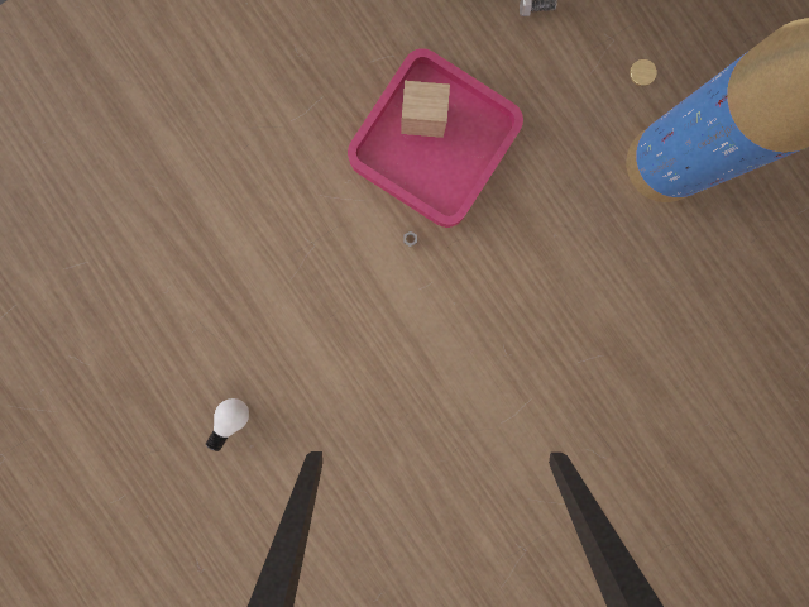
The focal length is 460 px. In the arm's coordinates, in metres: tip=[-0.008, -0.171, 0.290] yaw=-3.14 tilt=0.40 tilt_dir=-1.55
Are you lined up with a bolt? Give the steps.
Bolt: pixel (536, 6)
Where the gripper would land: (411, 361)
Gap right in the image ≈ 0.089 m
Gap up in the image ≈ 0.265 m
Image right, in the arm's axes = (cos(yaw), sin(yaw)) = (cos(-3.14), sin(-3.14)) = (-1.000, -0.002)
Image up, in the arm's axes = (-sin(yaw), cos(yaw)) = (0.002, -1.000)
Move = gap right * image right + gap up * image up = 0.089 * (-1.000, -0.002) + 0.265 * (0.002, -1.000) = (-0.088, -0.265) m
New position = tip + move = (-0.008, -0.171) + (-0.088, -0.265) = (-0.096, -0.436) m
Distance to move = sqrt((-0.088)^2 + (-0.265)^2) = 0.279 m
Lined up (within 0.02 m)? 0.279 >= 0.02, so no
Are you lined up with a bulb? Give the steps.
Bulb: pixel (228, 421)
Where the gripper would land: (411, 361)
Gap right in the image ≈ -0.128 m
Gap up in the image ≈ -0.041 m
Image right, in the arm's axes = (cos(yaw), sin(yaw)) = (cos(-3.14), sin(-3.14)) = (-1.000, -0.002)
Image up, in the arm's axes = (-sin(yaw), cos(yaw)) = (0.002, -1.000)
Move = gap right * image right + gap up * image up = -0.128 * (-1.000, -0.002) + (-0.041) * (0.002, -1.000) = (0.128, 0.041) m
New position = tip + move = (-0.008, -0.171) + (0.128, 0.041) = (0.120, -0.130) m
Distance to move = sqrt(0.128^2 + 0.041^2) = 0.134 m
Lined up (within 0.02 m)? 0.134 >= 0.02, so no
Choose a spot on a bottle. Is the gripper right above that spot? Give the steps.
Bottle: pixel (729, 122)
Where the gripper would land: (411, 361)
Gap right in the image ≈ 0.164 m
Gap up in the image ≈ 0.139 m
Image right, in the arm's axes = (cos(yaw), sin(yaw)) = (cos(-3.14), sin(-3.14)) = (-1.000, -0.002)
Image up, in the arm's axes = (-sin(yaw), cos(yaw)) = (0.002, -1.000)
Move = gap right * image right + gap up * image up = 0.164 * (-1.000, -0.002) + 0.139 * (0.002, -1.000) = (-0.164, -0.139) m
New position = tip + move = (-0.008, -0.171) + (-0.164, -0.139) = (-0.172, -0.310) m
Distance to move = sqrt((-0.164)^2 + (-0.139)^2) = 0.215 m
Lined up (within 0.02 m)? 0.215 >= 0.02, so no
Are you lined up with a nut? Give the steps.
Nut: pixel (406, 235)
Where the gripper would land: (411, 361)
Gap right in the image ≈ -0.006 m
Gap up in the image ≈ 0.093 m
Image right, in the arm's axes = (cos(yaw), sin(yaw)) = (cos(-3.14), sin(-3.14)) = (-1.000, -0.002)
Image up, in the arm's axes = (-sin(yaw), cos(yaw)) = (0.002, -1.000)
Move = gap right * image right + gap up * image up = -0.006 * (-1.000, -0.002) + 0.093 * (0.002, -1.000) = (0.006, -0.093) m
New position = tip + move = (-0.008, -0.171) + (0.006, -0.093) = (-0.002, -0.264) m
Distance to move = sqrt(0.006^2 + (-0.093)^2) = 0.093 m
Lined up (within 0.02 m)? 0.093 >= 0.02, so no
